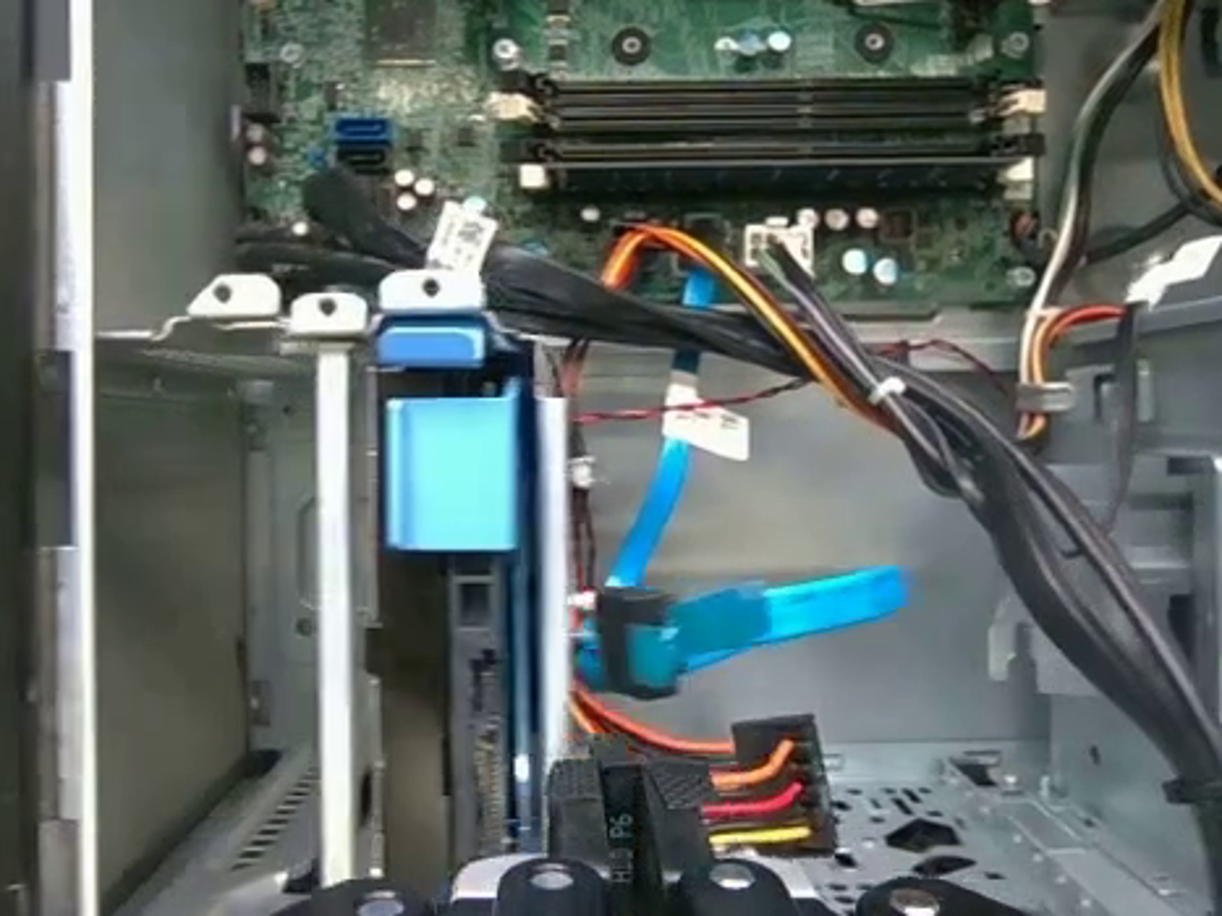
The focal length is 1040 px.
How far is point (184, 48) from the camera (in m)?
0.269
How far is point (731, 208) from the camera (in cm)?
31.2
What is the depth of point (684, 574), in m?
0.334
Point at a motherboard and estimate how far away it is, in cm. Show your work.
Location: (542, 3)
Opposite edges: (247, 43), (1034, 43)
Size in the image = 1034 - 247 = 787 px
Physical size ≈ 24.2 cm
Depth = focal length × physical size / size in the image = 1040 × 24.2 / 787 = 32.0 cm
